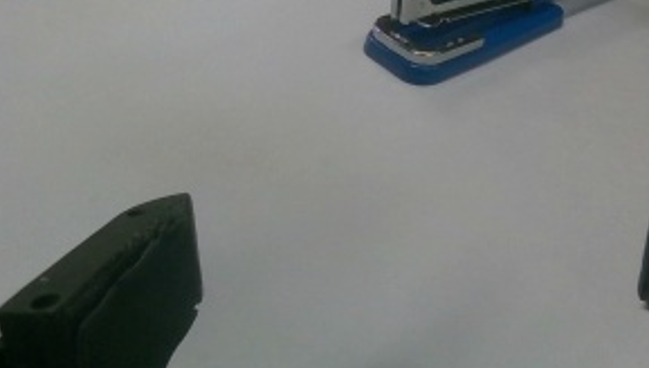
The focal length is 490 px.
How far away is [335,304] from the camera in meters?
0.167

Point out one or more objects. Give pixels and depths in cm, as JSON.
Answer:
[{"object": "stapler", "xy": [490, 7], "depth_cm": 27.7}]

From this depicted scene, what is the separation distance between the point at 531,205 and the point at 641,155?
0.070 m

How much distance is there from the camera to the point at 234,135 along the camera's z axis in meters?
0.233

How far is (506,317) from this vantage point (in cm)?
16.0

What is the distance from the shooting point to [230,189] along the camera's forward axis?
0.207 meters

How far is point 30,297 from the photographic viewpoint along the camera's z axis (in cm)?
6.4

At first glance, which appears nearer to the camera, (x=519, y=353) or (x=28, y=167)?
(x=519, y=353)

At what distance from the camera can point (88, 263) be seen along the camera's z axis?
7.1 centimetres

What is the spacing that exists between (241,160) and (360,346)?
10.2cm

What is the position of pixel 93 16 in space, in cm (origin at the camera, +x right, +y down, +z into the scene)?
(-14.7, -10.7, 32.2)

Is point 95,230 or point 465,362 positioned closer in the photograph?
point 465,362

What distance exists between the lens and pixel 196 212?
0.199 m

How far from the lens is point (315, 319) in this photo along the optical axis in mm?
162

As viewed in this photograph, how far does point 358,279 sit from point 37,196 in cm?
13.5

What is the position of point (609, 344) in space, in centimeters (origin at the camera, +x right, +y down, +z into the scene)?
(9.4, 5.3, 15.1)

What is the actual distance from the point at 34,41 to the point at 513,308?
299 millimetres

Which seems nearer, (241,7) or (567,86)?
(567,86)
